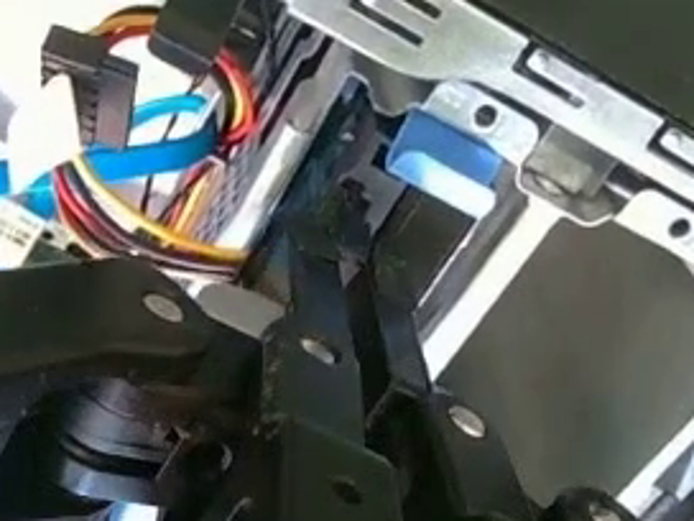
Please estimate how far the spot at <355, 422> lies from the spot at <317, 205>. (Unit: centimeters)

6.2 cm.

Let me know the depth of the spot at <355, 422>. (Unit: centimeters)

10.8 cm.

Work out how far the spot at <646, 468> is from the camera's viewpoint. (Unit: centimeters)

17.2 cm.

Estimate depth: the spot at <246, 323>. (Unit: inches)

4.8 in.

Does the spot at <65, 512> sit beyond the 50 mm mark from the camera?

Yes.

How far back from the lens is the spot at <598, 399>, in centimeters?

22.7 cm.

